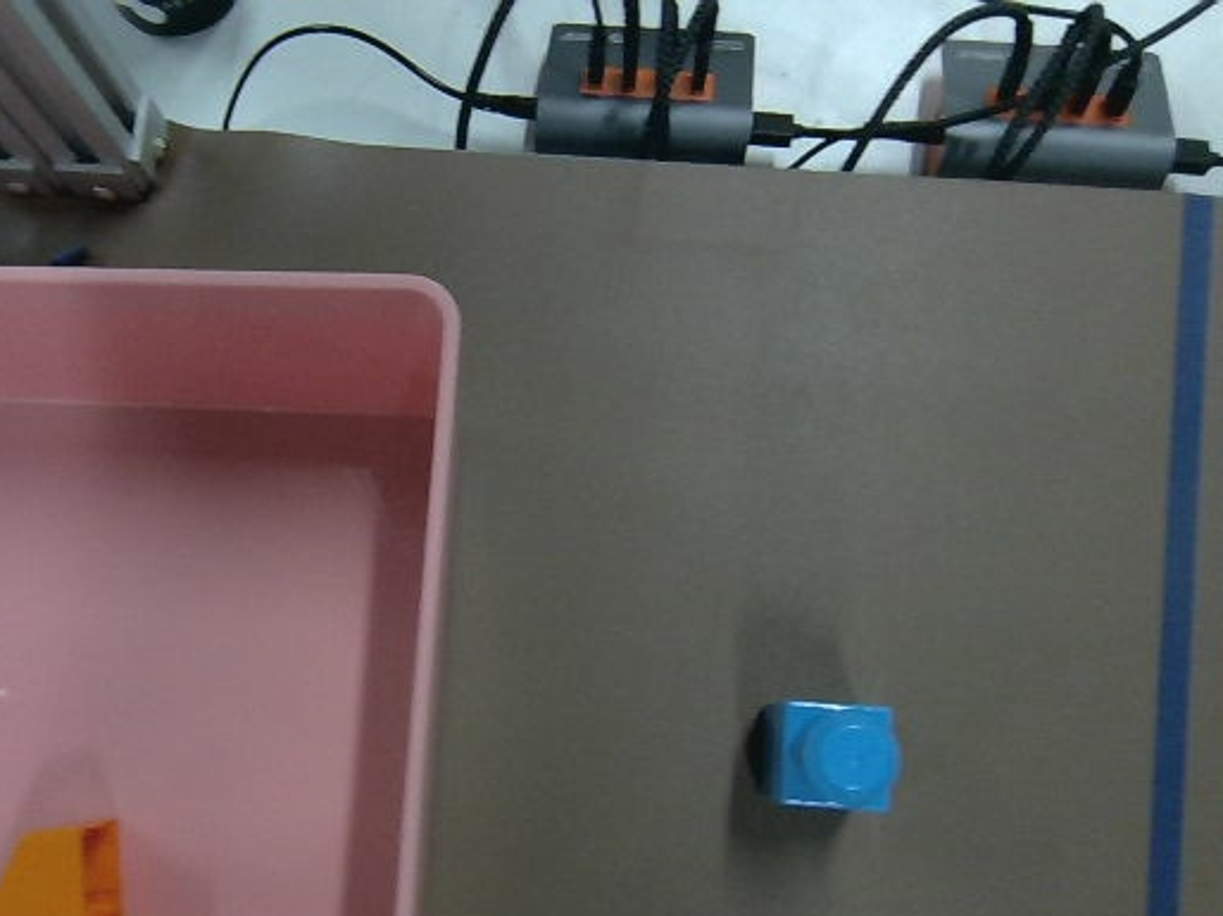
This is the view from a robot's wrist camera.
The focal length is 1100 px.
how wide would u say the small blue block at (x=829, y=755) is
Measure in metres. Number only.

0.029

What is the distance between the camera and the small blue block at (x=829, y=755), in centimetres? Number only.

31.1

